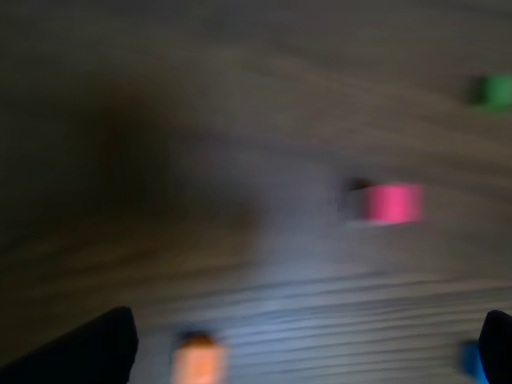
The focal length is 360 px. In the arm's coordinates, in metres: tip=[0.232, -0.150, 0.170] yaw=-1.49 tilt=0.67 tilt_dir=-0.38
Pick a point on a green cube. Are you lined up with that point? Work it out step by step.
Green cube: at (501, 90)
Spot straight below the gripper: (236, 275)
Error right in the picture ≈ 0.230 m
Error up in the picture ≈ 0.169 m
Picture right, in the arm's axes = (cos(yaw), sin(yaw)) = (cos(-1.49), sin(-1.49)) = (0.081, -0.997)
Picture up, in the arm's axes = (-sin(yaw), cos(yaw)) = (0.997, 0.081)
Move = error right * picture right + error up * picture up = 0.230 * (0.081, -0.997) + 0.169 * (0.997, 0.081) = (0.187, -0.216) m
Goal = tip + move = (0.232, -0.150) + (0.187, -0.216) = (0.419, -0.366) m
Length of the move = sqrt(0.187^2 + (-0.216)^2) = 0.286 m
Lined up (within 0.02 m)? 0.286 >= 0.02, so no
